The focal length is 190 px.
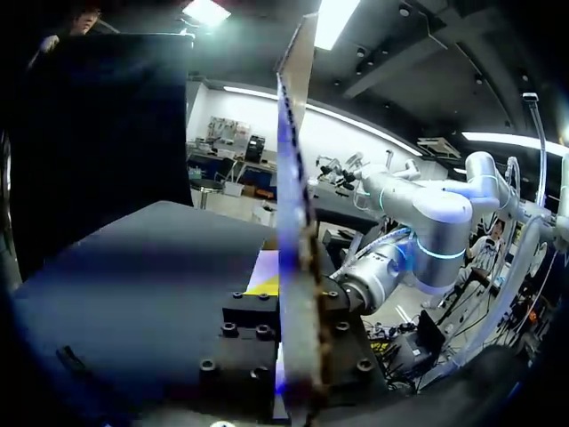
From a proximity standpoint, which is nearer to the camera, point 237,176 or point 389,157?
point 389,157

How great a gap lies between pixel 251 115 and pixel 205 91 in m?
1.486

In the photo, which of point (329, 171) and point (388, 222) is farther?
point (329, 171)

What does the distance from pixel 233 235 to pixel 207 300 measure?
0.288 meters

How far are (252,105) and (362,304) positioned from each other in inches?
200.05

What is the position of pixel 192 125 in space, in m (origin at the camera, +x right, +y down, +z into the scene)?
(-2.352, -2.090, 3.980)

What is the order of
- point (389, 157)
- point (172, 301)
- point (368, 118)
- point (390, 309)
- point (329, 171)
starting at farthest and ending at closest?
point (368, 118)
point (329, 171)
point (389, 157)
point (390, 309)
point (172, 301)

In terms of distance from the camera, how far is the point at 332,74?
3334mm

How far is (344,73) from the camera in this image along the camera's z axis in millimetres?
3128

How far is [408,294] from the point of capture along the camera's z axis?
1.740 metres

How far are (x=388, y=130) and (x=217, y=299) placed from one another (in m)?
5.447

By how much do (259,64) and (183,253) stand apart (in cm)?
461.1

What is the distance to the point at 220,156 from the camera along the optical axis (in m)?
4.132

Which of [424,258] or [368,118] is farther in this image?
[368,118]

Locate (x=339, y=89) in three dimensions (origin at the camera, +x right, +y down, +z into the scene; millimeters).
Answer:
(1330, -2993, 3887)

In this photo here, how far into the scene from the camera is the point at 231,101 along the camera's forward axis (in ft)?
14.000

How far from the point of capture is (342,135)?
4.638 meters

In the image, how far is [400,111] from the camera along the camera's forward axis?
3.891 meters

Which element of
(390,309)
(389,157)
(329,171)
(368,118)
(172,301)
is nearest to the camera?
(172,301)

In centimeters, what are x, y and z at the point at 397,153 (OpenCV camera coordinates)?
(345.6, -171.5, 489.5)

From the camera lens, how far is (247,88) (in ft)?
12.674

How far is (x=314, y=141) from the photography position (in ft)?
15.126

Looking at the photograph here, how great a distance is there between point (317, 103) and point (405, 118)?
2.659 metres
